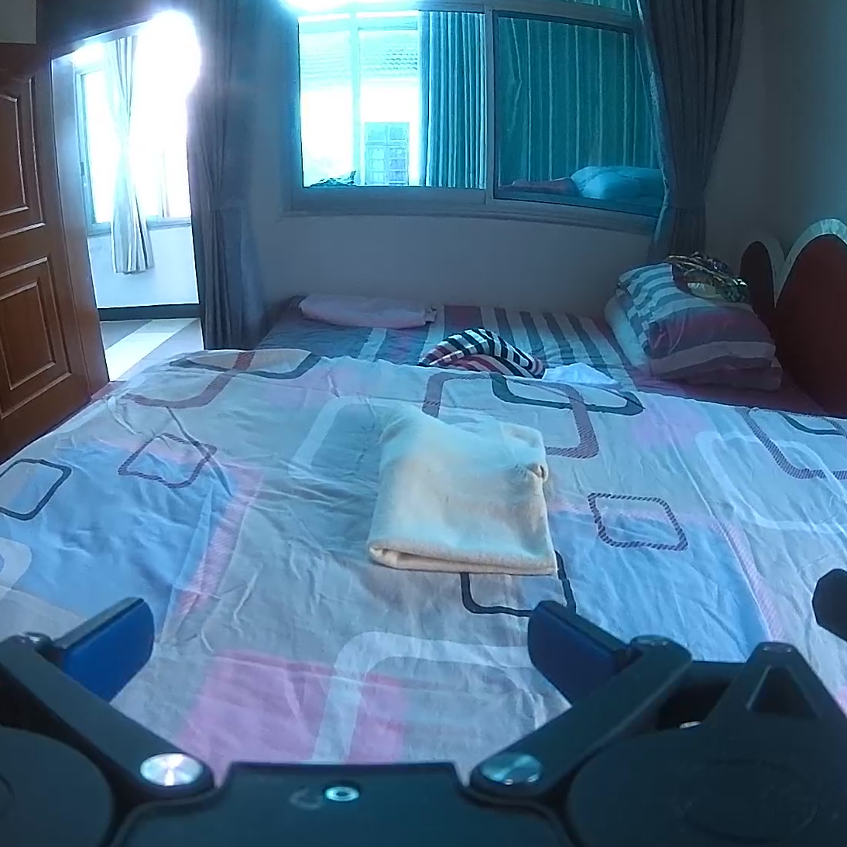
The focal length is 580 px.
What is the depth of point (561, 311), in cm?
224.6
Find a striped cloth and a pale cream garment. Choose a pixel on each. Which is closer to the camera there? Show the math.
Striped cloth: pixel (481, 352), depth: about 137.9 cm
Pale cream garment: pixel (462, 497), depth: about 58.8 cm
Compare the depths: 58.8 < 137.9
Closer to the camera: pale cream garment
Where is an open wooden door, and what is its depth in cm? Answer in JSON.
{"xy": [1, 269], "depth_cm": 209.8}
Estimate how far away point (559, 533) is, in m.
0.580
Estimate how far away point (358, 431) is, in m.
0.776
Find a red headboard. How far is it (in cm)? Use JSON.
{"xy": [823, 314], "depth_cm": 136.8}
